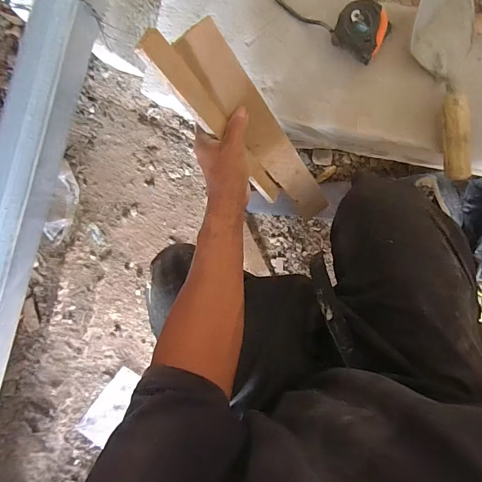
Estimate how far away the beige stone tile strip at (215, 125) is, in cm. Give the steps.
Edge pixels: (143, 35), (276, 195)
True size ~ 25.1 cm
Apparent size = sqrt((276 - 143)**2 + (195 - 35)**2) = 208 px
Focal length ~ 340 px
Depth = focal length * true size / apparent size = 340 * 25.1 / 208 = 41.0 cm
